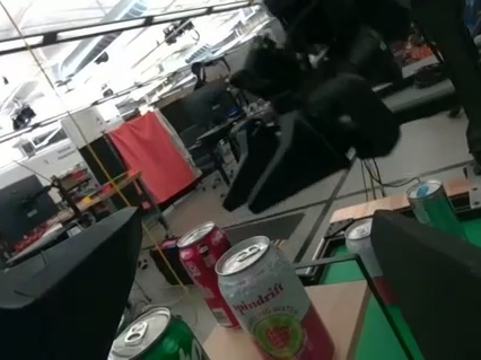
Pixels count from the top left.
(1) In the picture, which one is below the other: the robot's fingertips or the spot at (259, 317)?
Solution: The spot at (259, 317) appears below the robot's fingertips in the picture.
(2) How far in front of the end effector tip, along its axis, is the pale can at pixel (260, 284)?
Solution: Around 15.2 cm to go.
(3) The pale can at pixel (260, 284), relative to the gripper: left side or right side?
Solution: Looks like right.
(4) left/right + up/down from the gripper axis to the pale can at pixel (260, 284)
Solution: To line the gripper up with the pale can at pixel (260, 284) in its own frame, it should move 1.9 cm to the right and 14.4 cm down.
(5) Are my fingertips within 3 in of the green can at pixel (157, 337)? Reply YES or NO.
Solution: NO
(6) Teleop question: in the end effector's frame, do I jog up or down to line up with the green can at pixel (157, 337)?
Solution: In the end effector's frame, pointing straight at the green can at pixel (157, 337) requires the gripper to move down.
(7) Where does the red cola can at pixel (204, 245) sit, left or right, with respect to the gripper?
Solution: Left!
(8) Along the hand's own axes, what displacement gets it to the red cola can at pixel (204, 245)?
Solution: The gripper should go 3.4 cm to the left, 18.3 cm down and 26.9 cm forward.
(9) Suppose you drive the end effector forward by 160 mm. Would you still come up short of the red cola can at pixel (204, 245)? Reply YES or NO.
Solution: YES
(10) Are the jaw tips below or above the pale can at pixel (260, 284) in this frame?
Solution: In the frame, the jaw tips are above the pale can at pixel (260, 284).
